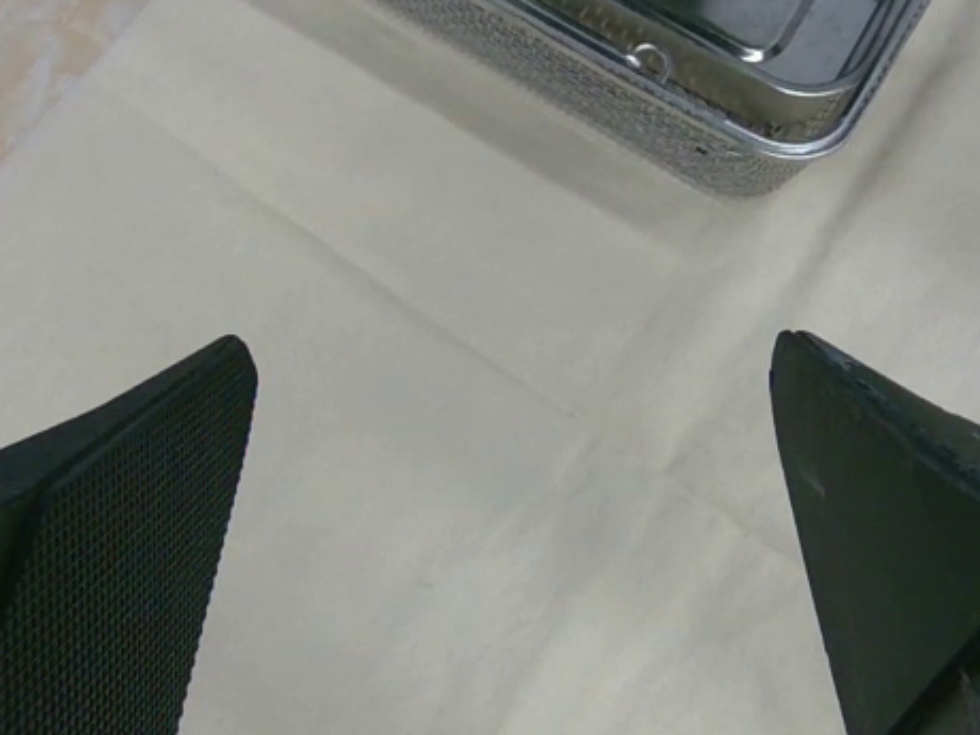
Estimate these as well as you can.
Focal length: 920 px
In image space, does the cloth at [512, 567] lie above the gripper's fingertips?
no
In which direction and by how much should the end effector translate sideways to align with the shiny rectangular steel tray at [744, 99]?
right 84 millimetres
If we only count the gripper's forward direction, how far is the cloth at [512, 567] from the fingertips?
about 43 millimetres
